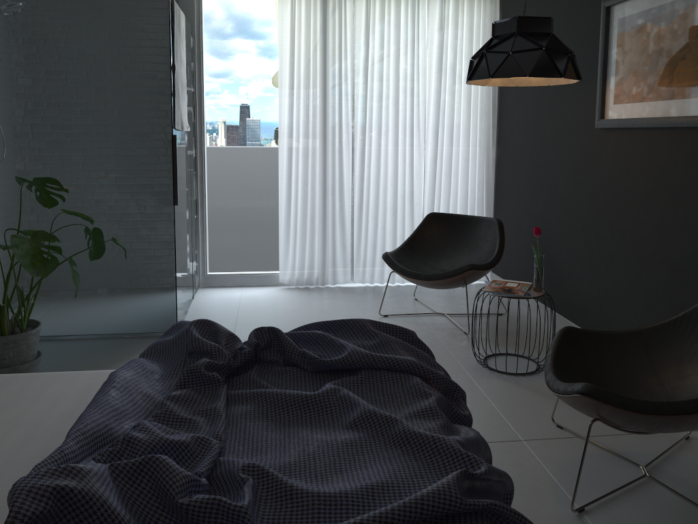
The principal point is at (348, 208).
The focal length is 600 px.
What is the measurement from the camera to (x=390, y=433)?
148cm

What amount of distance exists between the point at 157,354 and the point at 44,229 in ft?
6.82

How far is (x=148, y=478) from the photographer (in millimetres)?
1239

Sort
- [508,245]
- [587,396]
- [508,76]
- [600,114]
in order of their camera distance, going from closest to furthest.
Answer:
[587,396] < [508,76] < [600,114] < [508,245]

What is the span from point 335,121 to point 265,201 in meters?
0.90

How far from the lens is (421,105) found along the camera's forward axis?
5.02 m

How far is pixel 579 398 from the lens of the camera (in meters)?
2.04

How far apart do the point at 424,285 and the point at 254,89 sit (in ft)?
7.10

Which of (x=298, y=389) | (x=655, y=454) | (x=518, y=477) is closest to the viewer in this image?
(x=298, y=389)

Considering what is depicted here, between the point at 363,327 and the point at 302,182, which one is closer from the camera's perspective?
the point at 363,327

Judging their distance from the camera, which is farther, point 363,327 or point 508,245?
point 508,245

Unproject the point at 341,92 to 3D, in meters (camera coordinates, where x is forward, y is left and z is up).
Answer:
(4.86, 0.06, 0.93)

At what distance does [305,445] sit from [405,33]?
403 centimetres

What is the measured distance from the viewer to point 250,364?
1.97m

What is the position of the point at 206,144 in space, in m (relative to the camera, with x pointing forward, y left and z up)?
(4.94, 1.17, 0.52)

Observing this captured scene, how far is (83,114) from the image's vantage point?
3609 mm

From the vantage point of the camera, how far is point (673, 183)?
114 inches

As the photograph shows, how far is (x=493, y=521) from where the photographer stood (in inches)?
48.7

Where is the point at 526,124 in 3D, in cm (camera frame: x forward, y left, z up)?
(454, -134, 63)

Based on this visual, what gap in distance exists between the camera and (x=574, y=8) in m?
3.82

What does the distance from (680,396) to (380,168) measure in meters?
3.12

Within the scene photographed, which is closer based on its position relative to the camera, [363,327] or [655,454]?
[363,327]

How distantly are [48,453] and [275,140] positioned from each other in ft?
11.9
